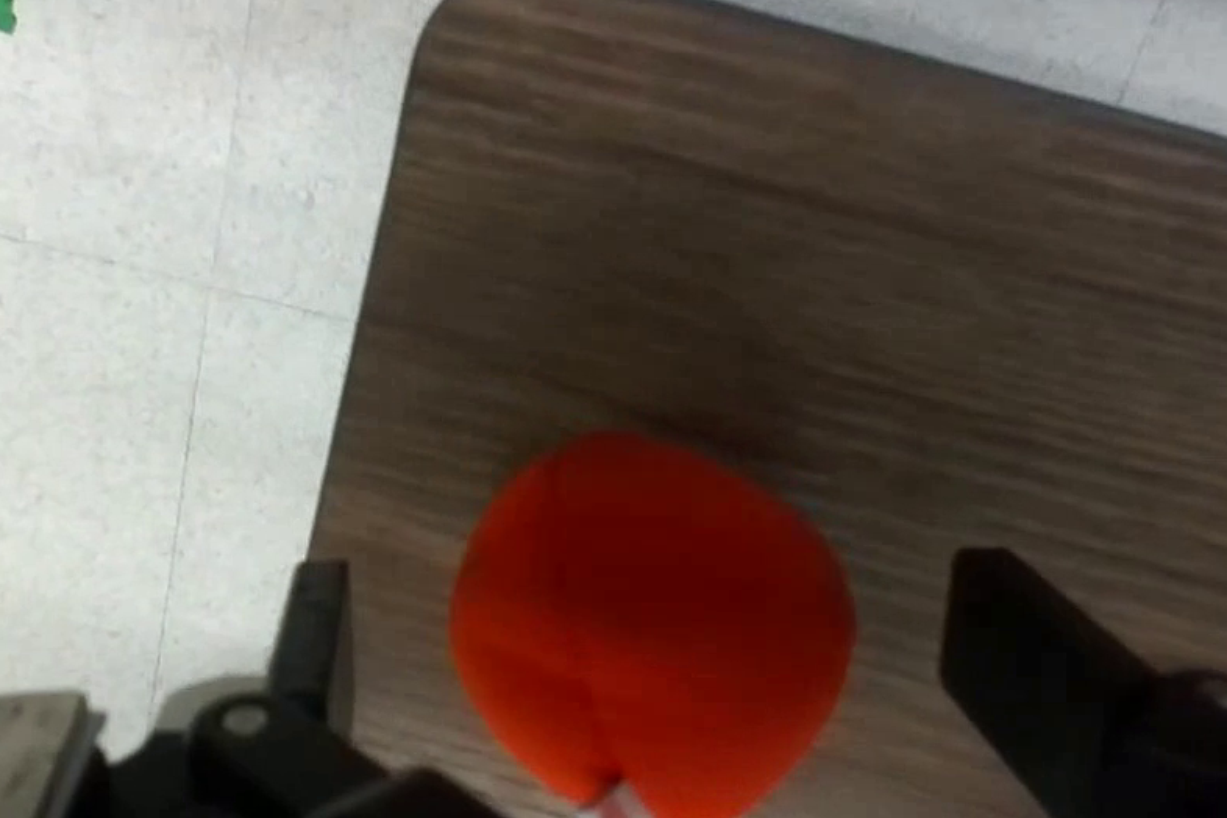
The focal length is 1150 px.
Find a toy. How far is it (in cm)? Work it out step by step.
Position in the image: (650, 628)
Edge pixels: (505, 484), (791, 770)
Size in pixels = √((791 − 505)² + (770 − 484)²) = 404 px
Actual size ≈ 5.1 cm
Depth = focal length × actual size ÷ size in pixels = 1150 × 5.1 ÷ 404 = 14.5 cm
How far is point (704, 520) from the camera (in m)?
0.144
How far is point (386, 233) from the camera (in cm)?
16.1
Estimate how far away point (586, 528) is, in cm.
14.2
